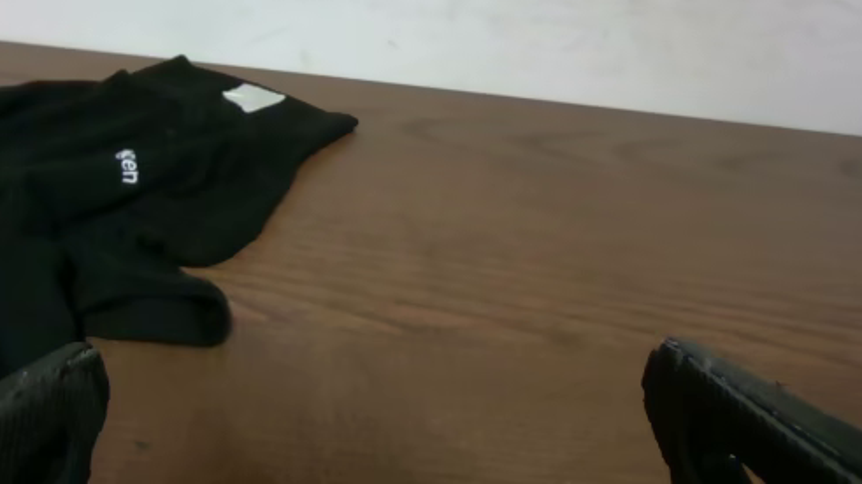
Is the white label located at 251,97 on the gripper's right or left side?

left

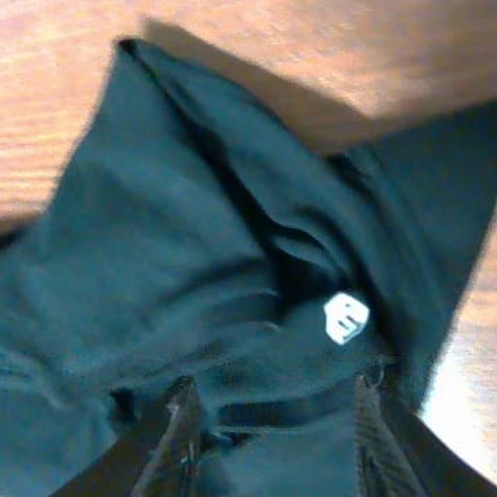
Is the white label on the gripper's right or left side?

right

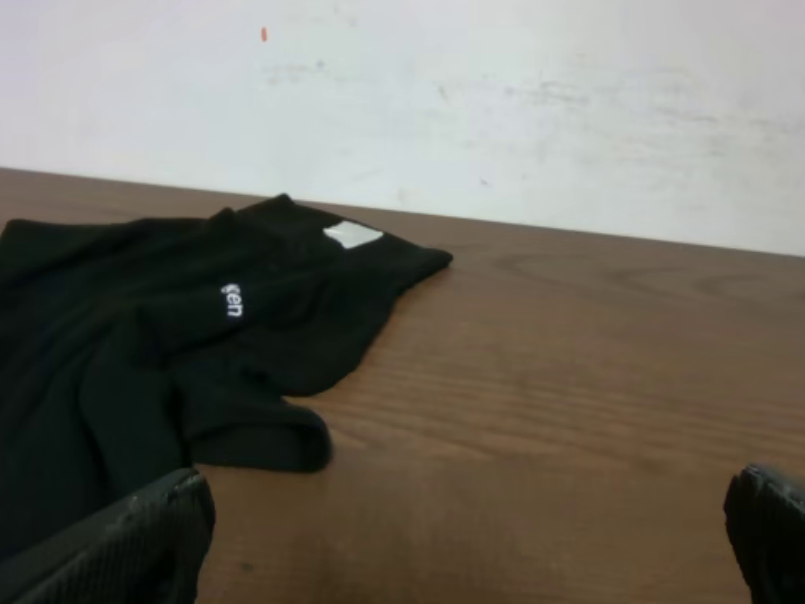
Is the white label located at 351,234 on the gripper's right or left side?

left

